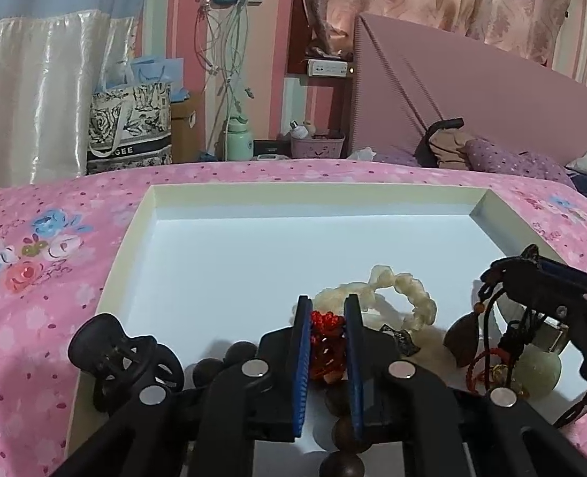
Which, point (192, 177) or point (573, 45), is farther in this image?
point (573, 45)

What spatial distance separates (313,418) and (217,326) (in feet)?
0.26

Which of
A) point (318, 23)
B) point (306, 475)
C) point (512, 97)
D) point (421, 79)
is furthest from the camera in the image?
point (512, 97)

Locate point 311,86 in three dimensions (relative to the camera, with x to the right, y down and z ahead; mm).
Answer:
(58, -556, 1128)

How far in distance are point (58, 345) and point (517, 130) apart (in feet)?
5.52

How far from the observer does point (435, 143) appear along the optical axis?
1108mm

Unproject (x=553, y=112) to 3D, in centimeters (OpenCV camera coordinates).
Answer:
(132.3, -64.5, 122.0)

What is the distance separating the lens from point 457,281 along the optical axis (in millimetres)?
230

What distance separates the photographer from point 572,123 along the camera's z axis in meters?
1.27

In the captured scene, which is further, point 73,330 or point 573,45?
point 573,45

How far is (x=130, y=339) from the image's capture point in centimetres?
12.9

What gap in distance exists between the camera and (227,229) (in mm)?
266

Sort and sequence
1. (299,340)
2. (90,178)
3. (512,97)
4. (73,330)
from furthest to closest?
(512,97) > (90,178) > (73,330) > (299,340)

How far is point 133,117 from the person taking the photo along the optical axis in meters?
0.70

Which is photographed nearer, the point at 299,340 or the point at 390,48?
the point at 299,340

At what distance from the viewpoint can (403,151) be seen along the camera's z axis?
1179mm

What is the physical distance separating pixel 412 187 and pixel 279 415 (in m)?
0.27

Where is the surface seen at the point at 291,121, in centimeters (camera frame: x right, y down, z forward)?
(-1.1, -43.8, 119.0)

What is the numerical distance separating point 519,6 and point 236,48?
4.238ft

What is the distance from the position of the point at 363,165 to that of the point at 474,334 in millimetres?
251

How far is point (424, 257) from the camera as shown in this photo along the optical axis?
254 millimetres

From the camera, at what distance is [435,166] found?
108.7cm

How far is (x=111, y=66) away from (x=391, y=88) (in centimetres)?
98.1
